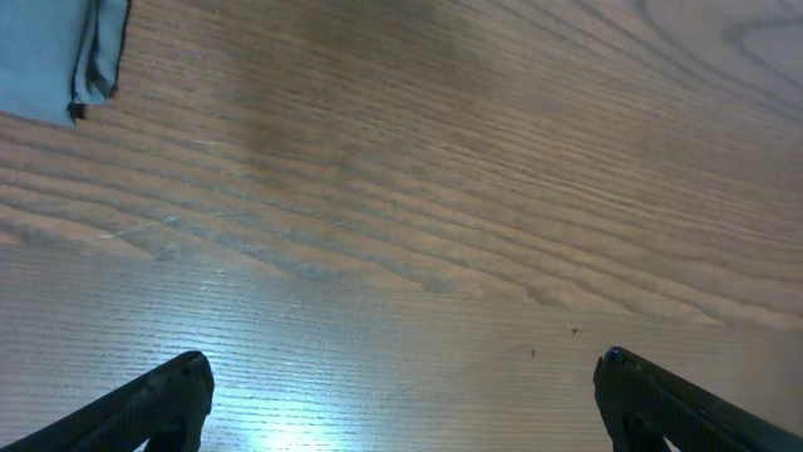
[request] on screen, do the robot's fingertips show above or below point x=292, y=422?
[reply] The robot's fingertips appear above point x=292, y=422 in the photo.
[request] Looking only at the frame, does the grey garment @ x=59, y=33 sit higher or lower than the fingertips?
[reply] In the frame, the grey garment @ x=59, y=33 appears higher than the fingertips.
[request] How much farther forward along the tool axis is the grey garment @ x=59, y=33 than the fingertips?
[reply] Roughly 14.6 cm ahead of the tips.
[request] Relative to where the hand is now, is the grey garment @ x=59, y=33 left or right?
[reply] It's left for the grey garment @ x=59, y=33.
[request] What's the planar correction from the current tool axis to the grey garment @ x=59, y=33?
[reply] Move 16.7 cm to the left and 7.0 cm up.
